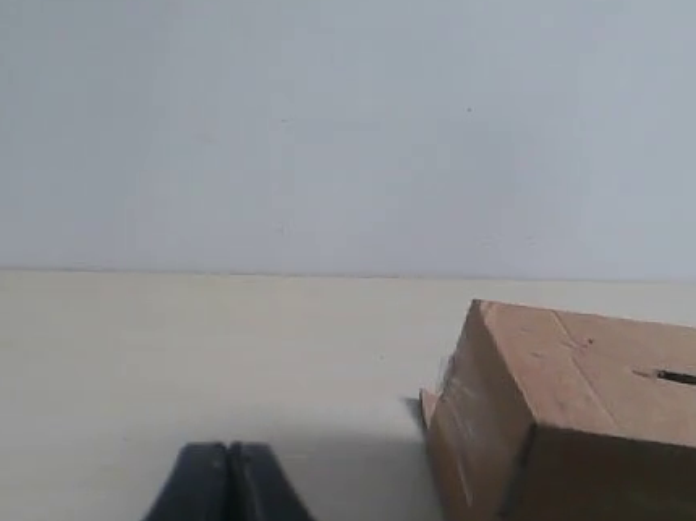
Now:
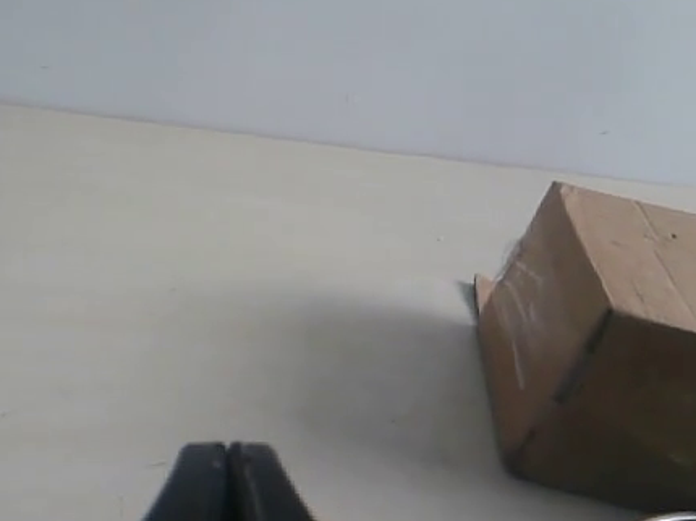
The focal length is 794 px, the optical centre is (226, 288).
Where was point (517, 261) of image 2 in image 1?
[452, 377]
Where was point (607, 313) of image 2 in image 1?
[532, 427]
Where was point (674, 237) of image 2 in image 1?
[590, 342]
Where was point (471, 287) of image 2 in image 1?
[417, 402]
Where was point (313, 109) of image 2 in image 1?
[252, 244]
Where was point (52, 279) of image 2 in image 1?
[5, 442]
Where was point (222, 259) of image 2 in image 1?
[174, 402]
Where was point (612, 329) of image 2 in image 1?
[538, 442]
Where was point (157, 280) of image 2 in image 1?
[111, 431]
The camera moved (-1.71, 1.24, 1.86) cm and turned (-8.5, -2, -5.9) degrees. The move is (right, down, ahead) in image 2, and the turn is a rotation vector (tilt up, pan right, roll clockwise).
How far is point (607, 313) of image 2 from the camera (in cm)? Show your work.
Same point in image 1: (532, 427)
Lens distortion: small
Corrected for the turn = (532, 427) rotated by (8.5, 2, 5.9) degrees = (549, 341)
Parallax in x = 549 - 607 = -58 px
Pixels from centre = 549 - 226 = 323 px
Depth = (focal length × move right - pixels from centre × move ahead) / parallax = (794 × (-1.71) - 323 × 1.86) / (-58) = (-1357.74 - 600.78) / (-58) = -1958.52 / (-58) = 33.8 cm
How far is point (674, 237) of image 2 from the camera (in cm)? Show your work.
Same point in image 1: (590, 342)
Lens distortion: small
Corrected for the turn = (590, 342) rotated by (8.5, 2, 5.9) degrees = (622, 263)
Parallax in x = 622 - 674 = -52 px
Pixels from centre = 622 - 226 = 396 px
Depth = (focal length × move right - pixels from centre × move ahead) / parallax = (794 × (-1.71) - 396 × 1.86) / (-52) = (-1357.74 - 736.56) / (-52) = -2094.3 / (-52) = 40.3 cm
